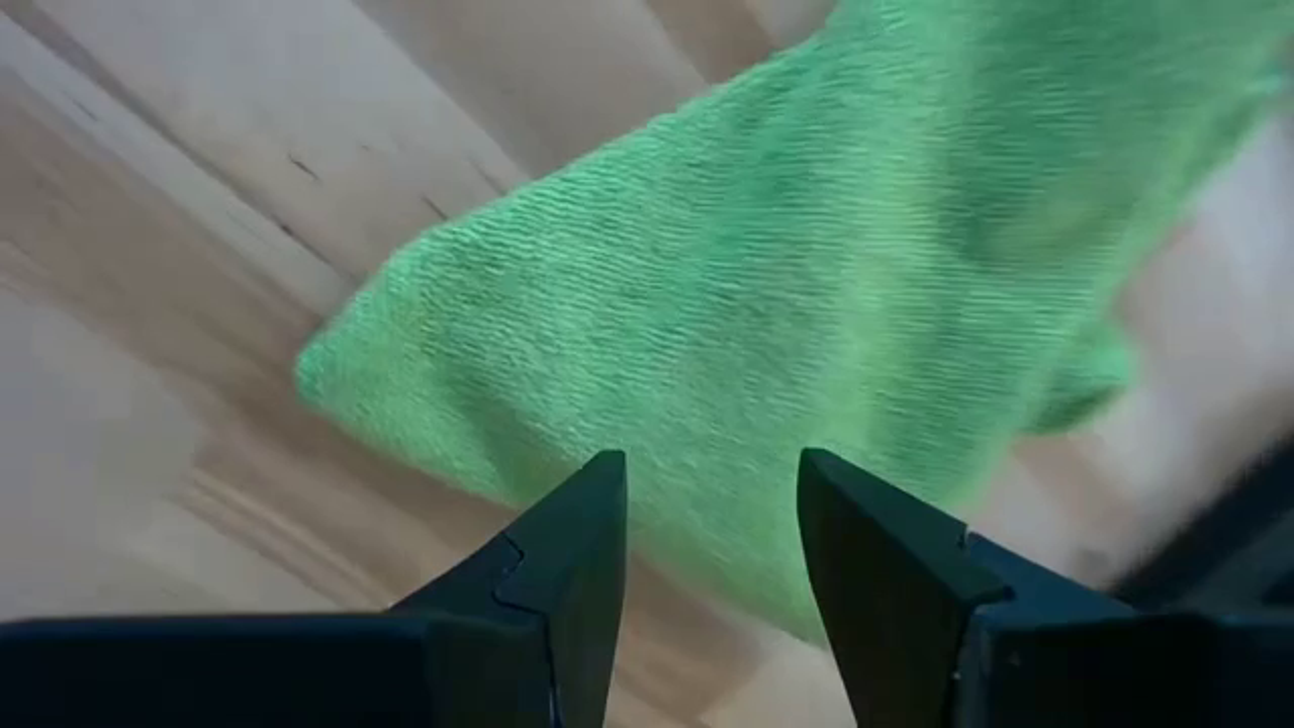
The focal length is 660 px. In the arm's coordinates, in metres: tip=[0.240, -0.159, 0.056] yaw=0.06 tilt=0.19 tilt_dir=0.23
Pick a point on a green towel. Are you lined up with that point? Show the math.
Green towel: at (811, 284)
Spot straight below the gripper: (674, 391)
Error right in the image ≈ 0.029 m
Error up in the image ≈ 0.023 m
Image right, in the arm's axes = (cos(yaw), sin(yaw)) = (cos(0.06), sin(0.06)) = (0.998, 0.060)
Image up, in the arm's axes = (-sin(yaw), cos(yaw)) = (-0.060, 0.998)
Move = error right × image right + error up × image up = 0.029 × (0.998, 0.060) + 0.023 × (-0.060, 0.998) = (0.028, 0.025) m
New position = tip + move = (0.240, -0.159) + (0.028, 0.025) = (0.268, -0.134) m
Length of the move = √(0.028² + 0.025²) = 0.038 m
Lined up (within 0.02 m)? 0.038 ≥ 0.02, so no
